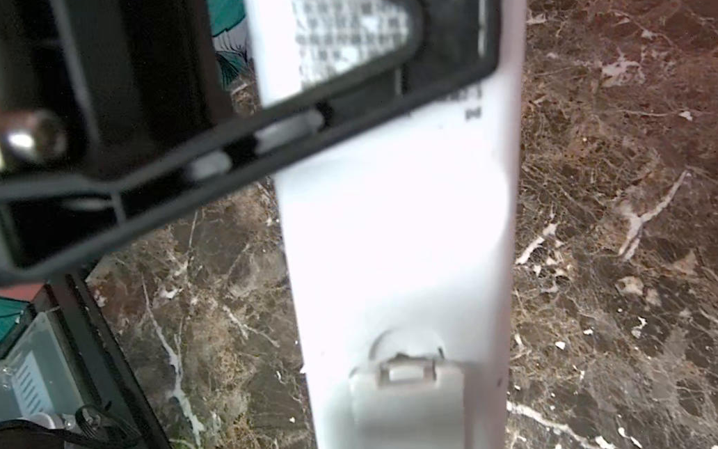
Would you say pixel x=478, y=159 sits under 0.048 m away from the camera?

No

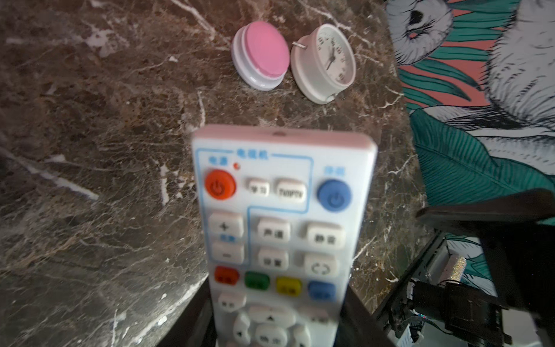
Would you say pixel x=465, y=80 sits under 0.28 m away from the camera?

No

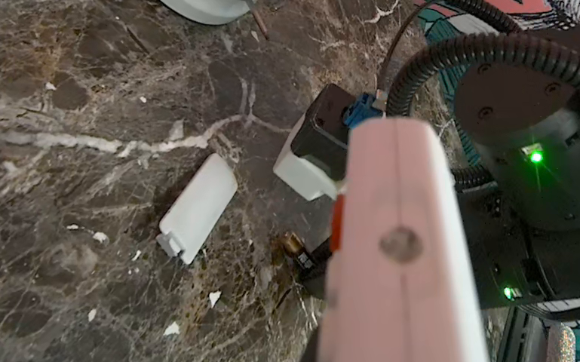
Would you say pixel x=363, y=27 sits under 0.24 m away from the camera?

No

